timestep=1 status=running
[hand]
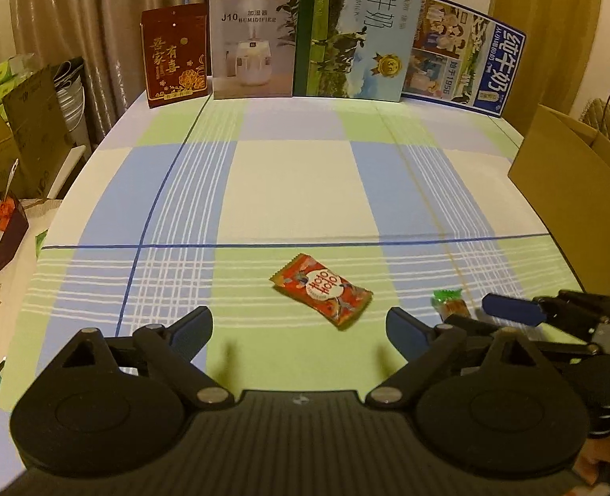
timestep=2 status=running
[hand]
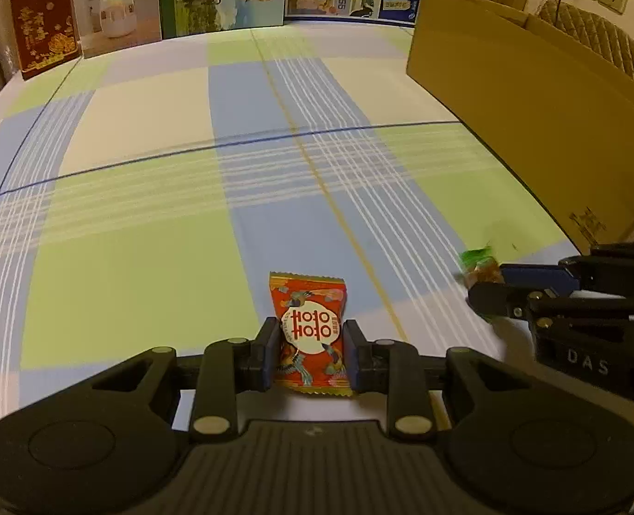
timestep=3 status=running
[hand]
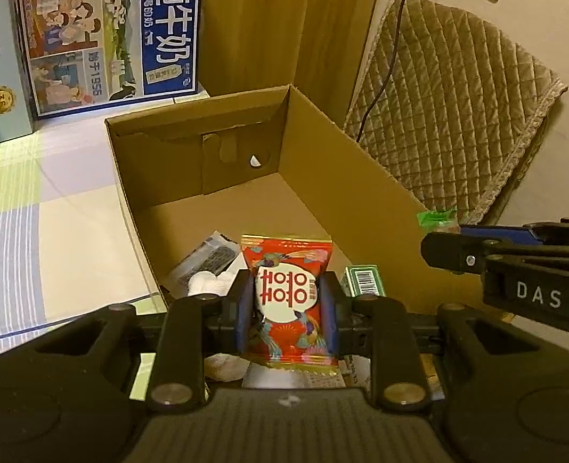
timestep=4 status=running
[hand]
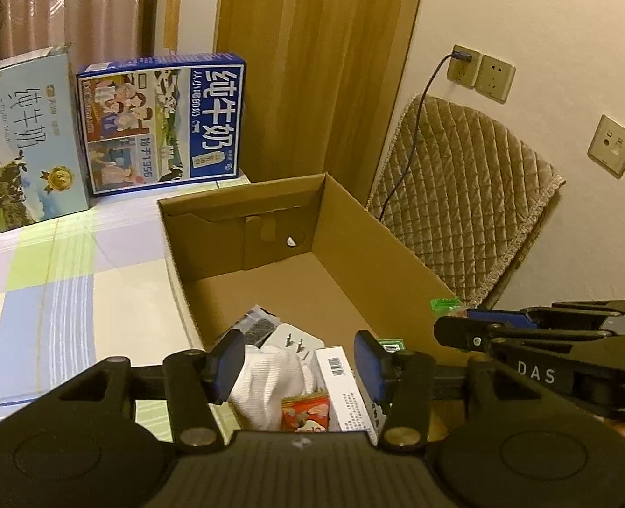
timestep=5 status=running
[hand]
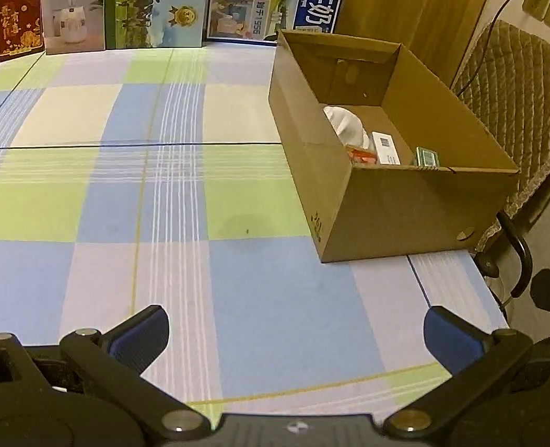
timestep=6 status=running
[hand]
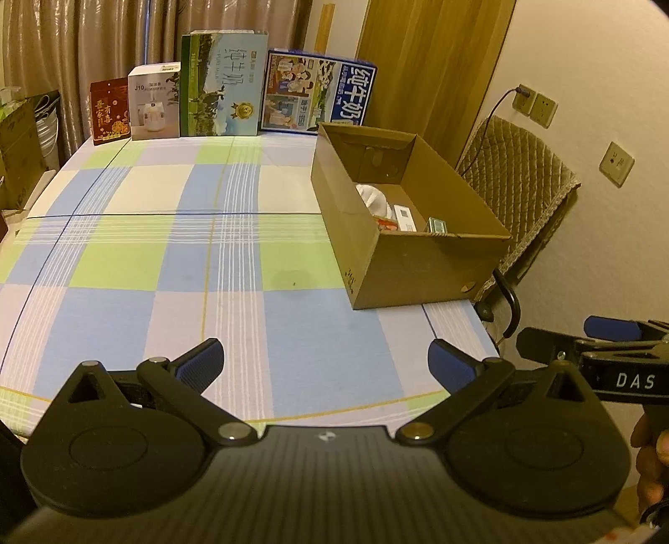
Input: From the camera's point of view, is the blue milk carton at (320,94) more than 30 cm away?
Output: yes
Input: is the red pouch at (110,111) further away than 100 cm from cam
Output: no
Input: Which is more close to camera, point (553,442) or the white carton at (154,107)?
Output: point (553,442)
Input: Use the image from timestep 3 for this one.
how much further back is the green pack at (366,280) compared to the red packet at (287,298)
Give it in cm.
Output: about 19.9 cm
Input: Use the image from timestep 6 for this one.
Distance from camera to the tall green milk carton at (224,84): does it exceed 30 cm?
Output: yes
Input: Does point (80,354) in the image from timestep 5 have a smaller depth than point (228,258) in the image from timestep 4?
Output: yes
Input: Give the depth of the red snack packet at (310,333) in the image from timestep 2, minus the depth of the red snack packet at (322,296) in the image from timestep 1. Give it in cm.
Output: -5.6 cm
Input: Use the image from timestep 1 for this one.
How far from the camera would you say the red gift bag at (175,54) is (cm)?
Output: about 36.1 cm
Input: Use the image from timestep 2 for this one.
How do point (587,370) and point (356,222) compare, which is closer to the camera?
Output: point (587,370)
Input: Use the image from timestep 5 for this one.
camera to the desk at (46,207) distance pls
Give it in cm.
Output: about 40.5 cm
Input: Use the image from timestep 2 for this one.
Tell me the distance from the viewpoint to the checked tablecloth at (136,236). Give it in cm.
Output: about 20.3 cm
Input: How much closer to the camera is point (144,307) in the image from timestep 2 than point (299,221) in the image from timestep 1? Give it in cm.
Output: 9.8 cm
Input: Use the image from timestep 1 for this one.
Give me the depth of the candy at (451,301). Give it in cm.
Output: about 21.3 cm
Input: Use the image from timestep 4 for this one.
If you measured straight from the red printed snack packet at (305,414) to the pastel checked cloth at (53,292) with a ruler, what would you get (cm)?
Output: about 36.1 cm
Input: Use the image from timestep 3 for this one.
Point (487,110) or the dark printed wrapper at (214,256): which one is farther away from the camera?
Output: point (487,110)
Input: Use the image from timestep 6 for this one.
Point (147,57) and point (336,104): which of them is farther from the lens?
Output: point (147,57)
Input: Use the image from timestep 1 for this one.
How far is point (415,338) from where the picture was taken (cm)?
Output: about 10.9 cm
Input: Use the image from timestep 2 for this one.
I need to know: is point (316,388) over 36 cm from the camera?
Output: no
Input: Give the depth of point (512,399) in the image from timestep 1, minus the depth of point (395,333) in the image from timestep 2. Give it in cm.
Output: -13.1 cm
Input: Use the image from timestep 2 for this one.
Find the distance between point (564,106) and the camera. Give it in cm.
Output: about 20.5 cm
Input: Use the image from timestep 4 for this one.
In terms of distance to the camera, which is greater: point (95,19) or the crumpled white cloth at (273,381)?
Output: point (95,19)
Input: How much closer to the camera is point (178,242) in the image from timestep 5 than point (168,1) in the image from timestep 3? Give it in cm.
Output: 9.3 cm
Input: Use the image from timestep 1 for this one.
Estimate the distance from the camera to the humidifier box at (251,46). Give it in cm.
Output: about 37.4 cm
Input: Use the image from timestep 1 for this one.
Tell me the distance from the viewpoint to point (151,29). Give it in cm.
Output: about 31.2 cm
